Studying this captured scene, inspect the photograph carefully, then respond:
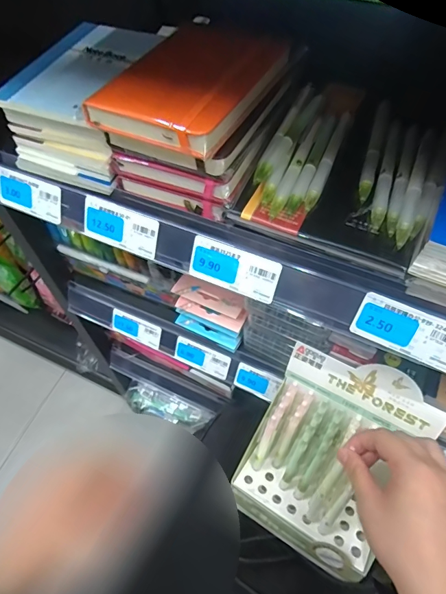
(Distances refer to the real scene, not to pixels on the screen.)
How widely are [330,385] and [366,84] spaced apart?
30.9 centimetres

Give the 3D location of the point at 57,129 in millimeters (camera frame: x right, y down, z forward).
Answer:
(-145, -146, 345)

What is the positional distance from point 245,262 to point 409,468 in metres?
0.201

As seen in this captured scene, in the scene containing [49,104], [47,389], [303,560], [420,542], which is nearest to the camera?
[420,542]

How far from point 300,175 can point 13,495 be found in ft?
4.196

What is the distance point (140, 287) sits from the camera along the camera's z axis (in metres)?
0.536

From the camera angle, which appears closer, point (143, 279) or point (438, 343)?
point (438, 343)

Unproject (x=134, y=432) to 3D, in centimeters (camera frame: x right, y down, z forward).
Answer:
(-29.7, 45.3, 131.9)

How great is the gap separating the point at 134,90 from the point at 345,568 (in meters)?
0.488

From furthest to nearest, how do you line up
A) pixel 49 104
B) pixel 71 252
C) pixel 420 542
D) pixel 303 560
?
pixel 71 252 > pixel 303 560 > pixel 49 104 > pixel 420 542

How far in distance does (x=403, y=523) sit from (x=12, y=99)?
0.445m

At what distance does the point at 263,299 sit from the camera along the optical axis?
1.115 ft

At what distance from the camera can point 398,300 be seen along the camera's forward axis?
1.004ft

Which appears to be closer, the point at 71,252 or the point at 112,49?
the point at 112,49

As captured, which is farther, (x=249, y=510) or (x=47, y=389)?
(x=47, y=389)

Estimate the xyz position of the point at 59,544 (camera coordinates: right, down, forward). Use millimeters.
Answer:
(-490, 740, 1180)

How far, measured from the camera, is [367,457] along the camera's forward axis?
0.353 metres

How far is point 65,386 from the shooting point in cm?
122.7

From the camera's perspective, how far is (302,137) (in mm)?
343

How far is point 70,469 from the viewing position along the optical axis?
1255mm

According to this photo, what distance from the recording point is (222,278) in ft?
1.143

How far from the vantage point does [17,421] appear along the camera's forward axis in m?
1.207

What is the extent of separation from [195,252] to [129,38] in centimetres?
22.2
